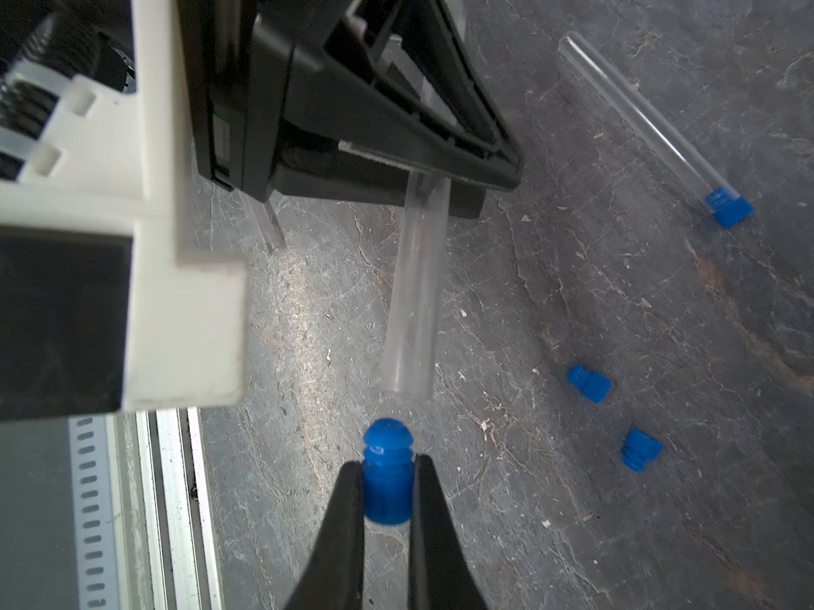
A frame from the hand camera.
> From this photo, how wide is the stopper at (387,490)? (Unit: mm) Roughly is fine. Return JSON.
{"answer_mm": 14}
> If I drew a straight line from the stopper at (387,490) to the blurred white bracket at (149,211), how long would it be? (Unit: mm) Roughly is fine. Return JSON.
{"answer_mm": 78}
> Which would the camera see as farther away: the stopper at (387,490) or the blurred white bracket at (149,211)? Return JSON.
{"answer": "stopper"}
